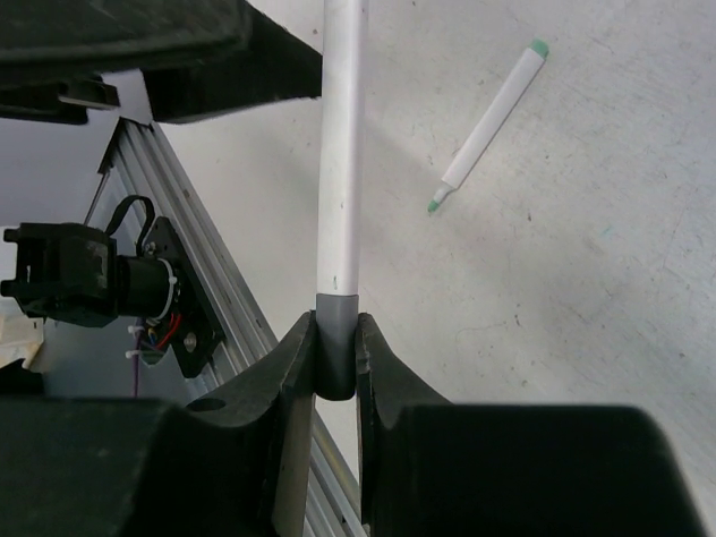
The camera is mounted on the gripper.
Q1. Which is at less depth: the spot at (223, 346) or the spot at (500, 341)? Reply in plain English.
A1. Pretty sure it's the spot at (500, 341).

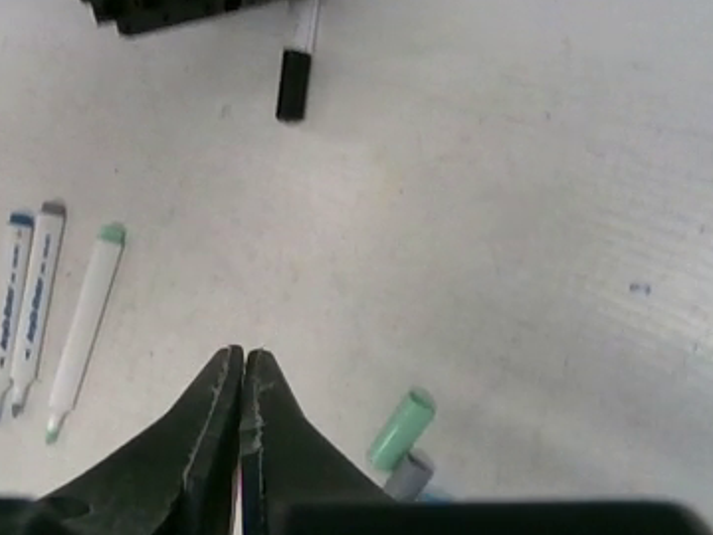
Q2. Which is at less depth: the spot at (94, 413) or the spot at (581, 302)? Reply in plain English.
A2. Pretty sure it's the spot at (581, 302).

